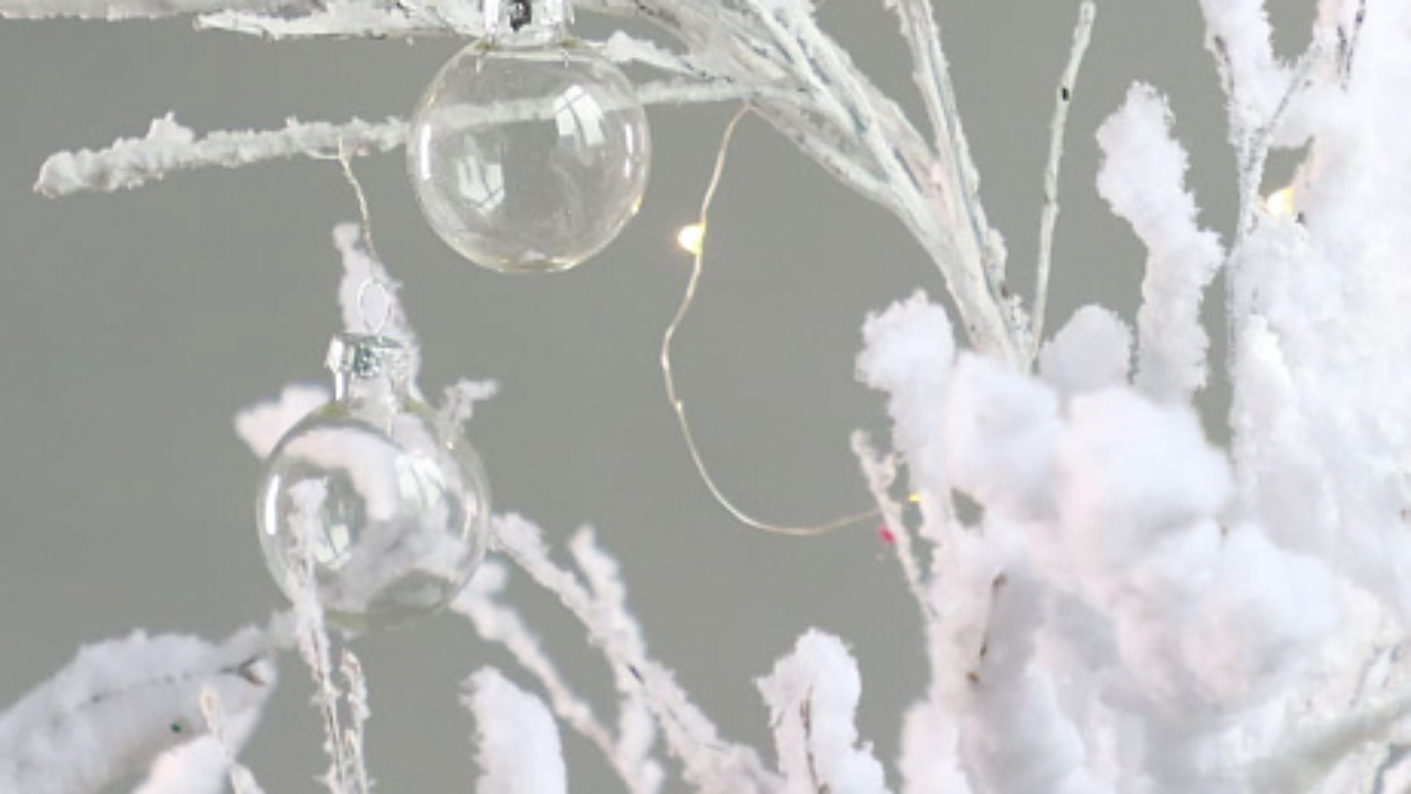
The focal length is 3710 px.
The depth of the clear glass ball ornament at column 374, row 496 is 0.62 meters.
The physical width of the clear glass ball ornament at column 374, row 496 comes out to 0.04 meters.
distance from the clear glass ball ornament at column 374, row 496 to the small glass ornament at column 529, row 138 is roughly 0.07 meters
